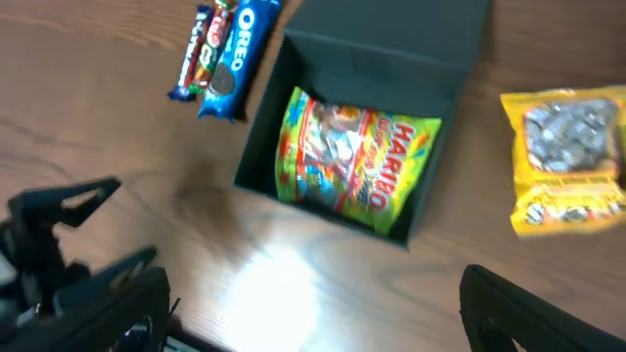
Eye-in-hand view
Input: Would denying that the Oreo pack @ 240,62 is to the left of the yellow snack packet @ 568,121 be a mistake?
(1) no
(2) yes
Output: (2) yes
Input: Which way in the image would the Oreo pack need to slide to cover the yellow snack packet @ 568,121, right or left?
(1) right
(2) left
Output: (1) right
